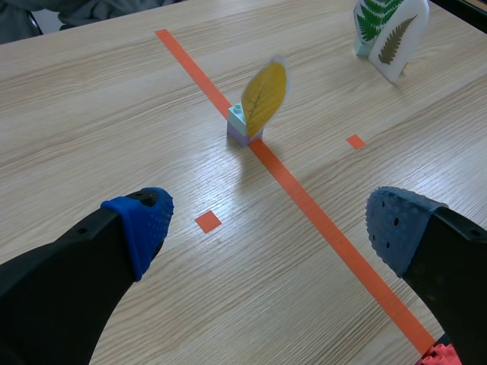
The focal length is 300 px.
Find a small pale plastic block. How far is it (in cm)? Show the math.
Position in the image: (236, 123)
Edge pixels: (228, 113), (253, 140)
Size in pixels = √((253 - 228)² + (140 - 113)²) = 37 px
Physical size ≈ 4.2 cm
Distance from the camera = focal length × physical size / size in pixels = 300 × 4.2 / 37 = 34.1 cm
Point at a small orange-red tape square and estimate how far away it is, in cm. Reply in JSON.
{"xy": [208, 220], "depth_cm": 30.6}
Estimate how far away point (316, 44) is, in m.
0.472
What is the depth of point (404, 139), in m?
0.383
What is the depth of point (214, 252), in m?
0.290
